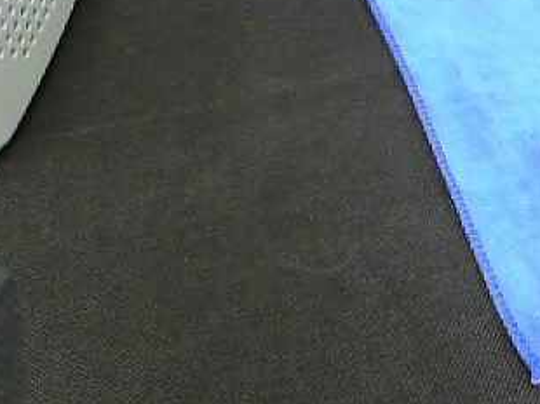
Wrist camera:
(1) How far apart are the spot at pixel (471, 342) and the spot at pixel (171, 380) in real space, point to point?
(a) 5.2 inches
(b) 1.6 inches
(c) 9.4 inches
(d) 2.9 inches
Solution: a
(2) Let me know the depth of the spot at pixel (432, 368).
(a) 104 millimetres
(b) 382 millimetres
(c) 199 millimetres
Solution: b
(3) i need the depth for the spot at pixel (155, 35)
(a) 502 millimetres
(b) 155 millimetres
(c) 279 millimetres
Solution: a
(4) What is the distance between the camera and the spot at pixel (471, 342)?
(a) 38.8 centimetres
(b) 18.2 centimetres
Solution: a
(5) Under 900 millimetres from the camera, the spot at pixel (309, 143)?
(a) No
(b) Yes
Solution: b
